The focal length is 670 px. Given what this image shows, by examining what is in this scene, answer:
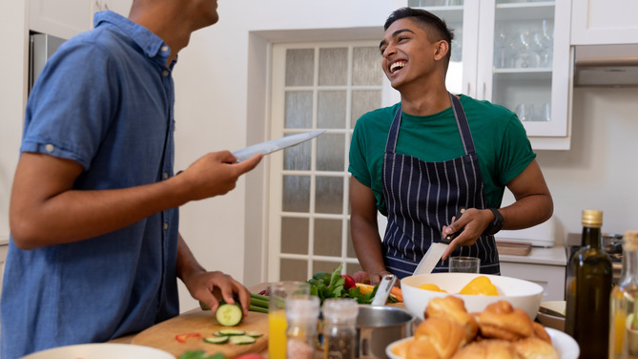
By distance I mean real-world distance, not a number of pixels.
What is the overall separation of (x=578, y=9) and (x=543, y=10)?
6.7 inches

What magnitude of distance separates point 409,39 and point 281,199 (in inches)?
89.3

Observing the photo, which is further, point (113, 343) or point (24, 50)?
point (24, 50)

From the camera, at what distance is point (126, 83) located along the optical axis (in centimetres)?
119

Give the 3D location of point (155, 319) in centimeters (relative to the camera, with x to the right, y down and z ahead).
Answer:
(-34, 29, 141)

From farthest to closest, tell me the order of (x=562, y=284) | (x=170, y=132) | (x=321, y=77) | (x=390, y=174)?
(x=321, y=77)
(x=562, y=284)
(x=390, y=174)
(x=170, y=132)

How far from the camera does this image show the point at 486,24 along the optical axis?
3335 millimetres

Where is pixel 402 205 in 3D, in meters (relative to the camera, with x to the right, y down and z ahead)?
(0.26, 0.08, 2.05)

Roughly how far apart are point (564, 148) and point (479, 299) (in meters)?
2.38

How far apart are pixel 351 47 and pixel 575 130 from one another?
139 cm

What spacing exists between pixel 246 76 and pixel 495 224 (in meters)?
2.50

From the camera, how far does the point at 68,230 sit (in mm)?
1087

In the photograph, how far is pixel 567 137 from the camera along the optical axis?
3266mm

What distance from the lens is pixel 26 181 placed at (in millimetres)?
1066

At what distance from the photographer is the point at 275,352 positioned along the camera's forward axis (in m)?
1.07

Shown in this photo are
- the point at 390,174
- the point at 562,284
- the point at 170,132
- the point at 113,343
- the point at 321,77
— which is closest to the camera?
the point at 113,343

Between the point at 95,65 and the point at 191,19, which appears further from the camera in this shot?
the point at 191,19

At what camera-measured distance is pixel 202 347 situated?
46.2 inches

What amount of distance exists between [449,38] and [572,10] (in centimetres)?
127

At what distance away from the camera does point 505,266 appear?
3.13 m

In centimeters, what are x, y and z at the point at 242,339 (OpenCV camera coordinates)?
(-14, 29, 121)

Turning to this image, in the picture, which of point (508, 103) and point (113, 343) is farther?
point (508, 103)

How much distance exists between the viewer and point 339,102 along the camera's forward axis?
4146 mm
